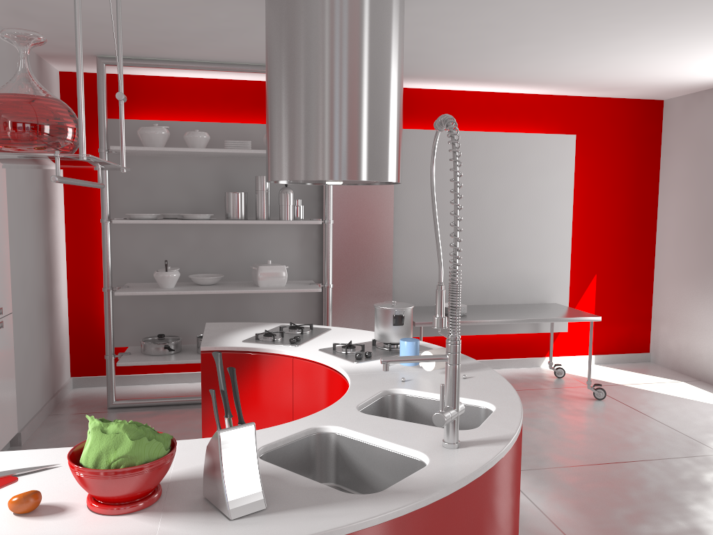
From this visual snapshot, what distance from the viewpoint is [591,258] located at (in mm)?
6038

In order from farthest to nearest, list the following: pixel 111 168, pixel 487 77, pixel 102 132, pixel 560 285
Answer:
pixel 560 285 → pixel 487 77 → pixel 102 132 → pixel 111 168

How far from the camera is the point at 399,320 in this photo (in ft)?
9.18

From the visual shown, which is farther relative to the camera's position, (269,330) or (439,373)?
(269,330)

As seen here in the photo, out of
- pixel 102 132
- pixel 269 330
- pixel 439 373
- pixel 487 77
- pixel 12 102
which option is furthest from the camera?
pixel 487 77

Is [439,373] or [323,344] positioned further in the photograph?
[323,344]

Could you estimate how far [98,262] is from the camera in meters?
5.15

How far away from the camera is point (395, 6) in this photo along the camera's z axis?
2.72 m

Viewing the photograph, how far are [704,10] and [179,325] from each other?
417cm

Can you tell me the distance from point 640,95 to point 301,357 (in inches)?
182

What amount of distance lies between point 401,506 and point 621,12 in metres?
3.07

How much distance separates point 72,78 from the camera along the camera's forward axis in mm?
4976

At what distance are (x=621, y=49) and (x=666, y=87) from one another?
1.57m

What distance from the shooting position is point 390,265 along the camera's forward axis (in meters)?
5.26

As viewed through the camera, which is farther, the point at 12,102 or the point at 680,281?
the point at 680,281

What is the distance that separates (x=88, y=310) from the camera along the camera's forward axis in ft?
17.0

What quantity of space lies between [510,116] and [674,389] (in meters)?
2.81

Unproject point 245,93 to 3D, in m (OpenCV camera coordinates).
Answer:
(-0.94, -1.48, 5.25)

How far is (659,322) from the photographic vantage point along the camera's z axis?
6117 mm

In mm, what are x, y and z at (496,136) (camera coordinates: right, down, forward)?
(1229, -1144, 5409)

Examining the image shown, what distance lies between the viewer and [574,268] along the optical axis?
6.01 meters

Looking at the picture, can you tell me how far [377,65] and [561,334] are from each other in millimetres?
4190

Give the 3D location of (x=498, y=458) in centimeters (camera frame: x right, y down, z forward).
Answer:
(38, 51, 166)
